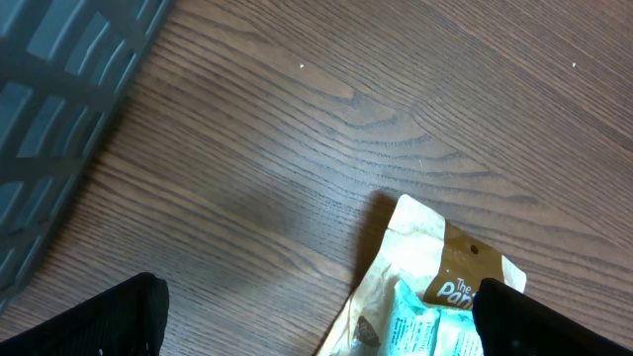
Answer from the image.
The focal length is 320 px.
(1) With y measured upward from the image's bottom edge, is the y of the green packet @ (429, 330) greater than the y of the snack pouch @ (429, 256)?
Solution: no
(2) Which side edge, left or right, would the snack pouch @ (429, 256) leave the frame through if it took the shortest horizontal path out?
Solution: right
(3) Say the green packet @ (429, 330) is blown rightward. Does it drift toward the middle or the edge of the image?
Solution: the edge
